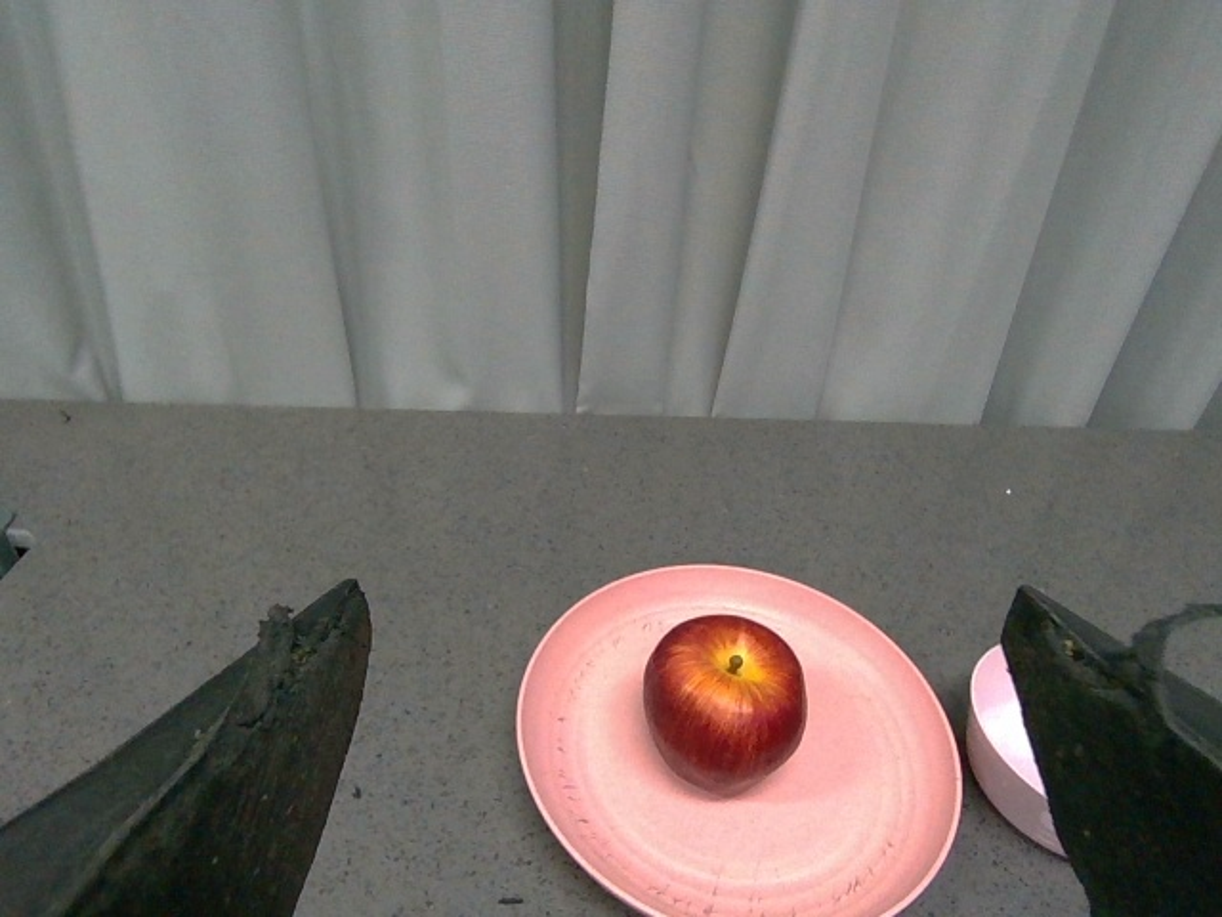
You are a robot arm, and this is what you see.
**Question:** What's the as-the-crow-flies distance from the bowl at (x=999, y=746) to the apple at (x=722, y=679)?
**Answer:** Somewhere around 171 mm.

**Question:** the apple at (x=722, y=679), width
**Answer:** The apple at (x=722, y=679): about 80 mm.

